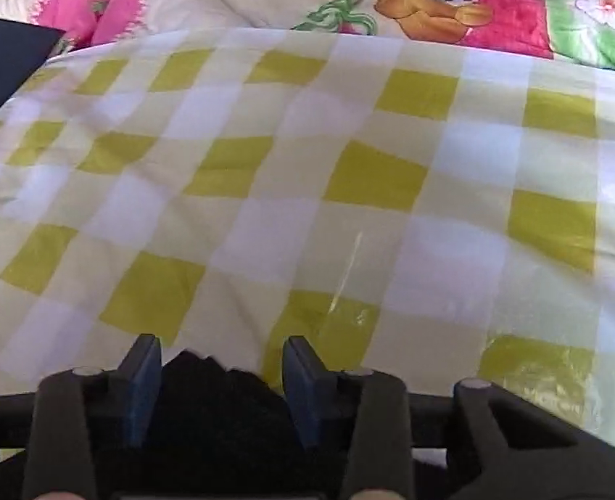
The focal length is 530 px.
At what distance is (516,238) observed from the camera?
0.290 meters

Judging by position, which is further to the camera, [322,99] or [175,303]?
[322,99]

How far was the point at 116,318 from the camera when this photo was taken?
30.8 centimetres

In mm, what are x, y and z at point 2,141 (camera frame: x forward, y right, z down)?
(476, -303, -108)

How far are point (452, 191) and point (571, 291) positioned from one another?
94mm

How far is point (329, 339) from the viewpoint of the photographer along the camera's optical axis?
27.1 centimetres

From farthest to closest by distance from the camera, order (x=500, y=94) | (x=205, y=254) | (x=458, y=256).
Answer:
1. (x=500, y=94)
2. (x=205, y=254)
3. (x=458, y=256)

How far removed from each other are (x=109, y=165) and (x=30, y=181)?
0.082 metres

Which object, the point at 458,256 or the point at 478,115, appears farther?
the point at 478,115

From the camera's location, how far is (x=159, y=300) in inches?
12.23

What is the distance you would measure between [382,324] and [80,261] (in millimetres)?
204

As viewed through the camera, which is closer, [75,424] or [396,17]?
[75,424]

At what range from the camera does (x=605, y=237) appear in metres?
0.278

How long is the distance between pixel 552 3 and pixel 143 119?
0.383 m

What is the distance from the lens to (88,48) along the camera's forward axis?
1.904 feet

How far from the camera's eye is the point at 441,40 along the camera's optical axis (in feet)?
1.447

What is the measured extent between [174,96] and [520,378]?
0.358 meters

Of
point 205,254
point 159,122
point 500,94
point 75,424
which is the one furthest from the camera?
point 159,122

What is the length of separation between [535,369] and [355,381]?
17.4 centimetres

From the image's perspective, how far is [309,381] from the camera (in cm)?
10.2

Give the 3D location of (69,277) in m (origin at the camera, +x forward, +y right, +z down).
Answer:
(0.335, -0.155, 0.019)

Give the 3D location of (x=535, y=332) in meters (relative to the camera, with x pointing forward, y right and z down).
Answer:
(0.247, 0.112, 0.040)

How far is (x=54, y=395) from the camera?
0.263 feet
